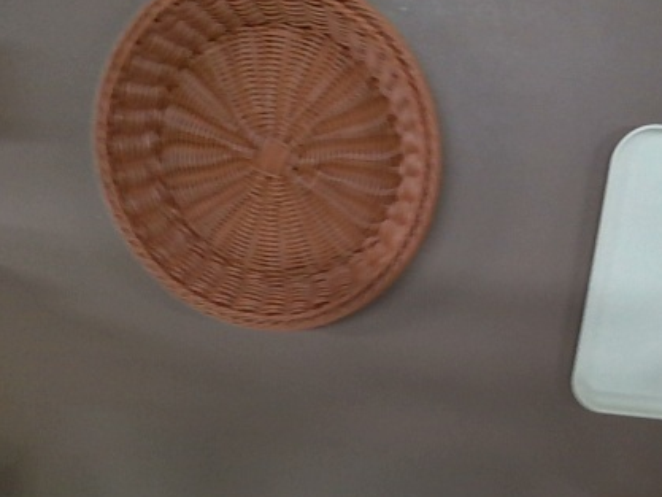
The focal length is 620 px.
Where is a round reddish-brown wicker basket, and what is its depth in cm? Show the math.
Position in the image: (269, 137)
Opposite edges: (97, 146), (438, 146)
Apparent size = 438 − 97 = 341 px
Physical size ≈ 28.8 cm
Depth = focal length × physical size / apparent size = 620 × 28.8 / 341 = 52.4 cm
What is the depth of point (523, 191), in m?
0.549
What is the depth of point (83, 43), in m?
0.545
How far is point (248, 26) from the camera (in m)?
0.512
